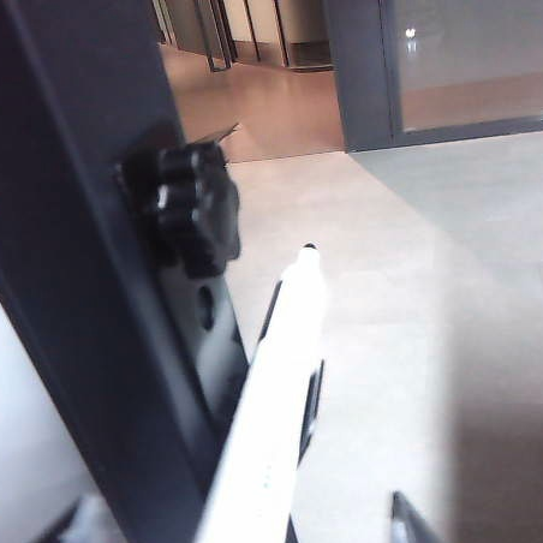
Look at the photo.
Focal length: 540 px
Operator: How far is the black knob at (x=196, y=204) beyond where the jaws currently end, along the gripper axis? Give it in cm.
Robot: 1.7 centimetres
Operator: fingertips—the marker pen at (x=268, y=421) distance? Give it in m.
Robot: 0.015 metres
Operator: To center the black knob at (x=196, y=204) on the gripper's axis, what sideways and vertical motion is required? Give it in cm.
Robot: left: 0.7 centimetres, then up: 4.8 centimetres
